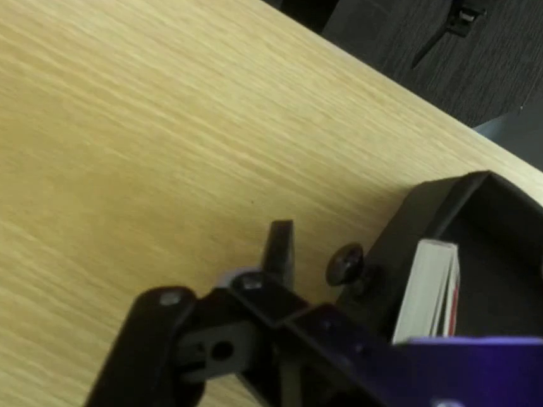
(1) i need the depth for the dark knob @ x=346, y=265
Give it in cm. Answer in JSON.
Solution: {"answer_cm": 21}
